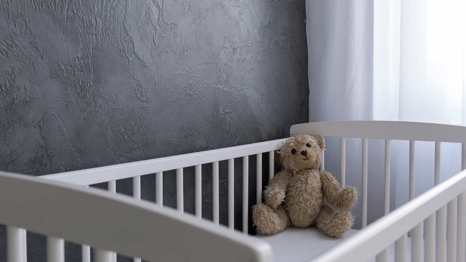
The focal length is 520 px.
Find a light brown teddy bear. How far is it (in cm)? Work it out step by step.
Position in the image: (304, 192)
Endpoints: (296, 135), (308, 225)
Span in pixels = sqrt((308 - 296)^2 + (225 - 135)^2) = 91 px
Real span: about 30.5 cm
Distance from the camera = focal length * real span / span in pixels = 520 * 30.5 / 91 = 174.3 cm
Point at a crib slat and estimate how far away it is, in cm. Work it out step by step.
Position in the image: (365, 185)
Endpoints: (363, 228), (365, 138)
Span in pixels = sqrt((365 - 363)^2 + (228 - 138)^2) = 90 px
Real span: about 31.2 cm
Distance from the camera = focal length * real span / span in pixels = 520 * 31.2 / 90 = 180.3 cm
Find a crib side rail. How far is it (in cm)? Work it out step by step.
Position in the image: (161, 164)
Endpoints: (42, 177), (280, 144)
Span in pixels = sqrt((280 - 42)^2 + (177 - 144)^2) = 240 px
Real span: about 63.4 cm
Distance from the camera = focal length * real span / span in pixels = 520 * 63.4 / 240 = 137.4 cm
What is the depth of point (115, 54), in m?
1.373
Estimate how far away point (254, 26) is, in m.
1.834
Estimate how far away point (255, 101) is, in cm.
183.9
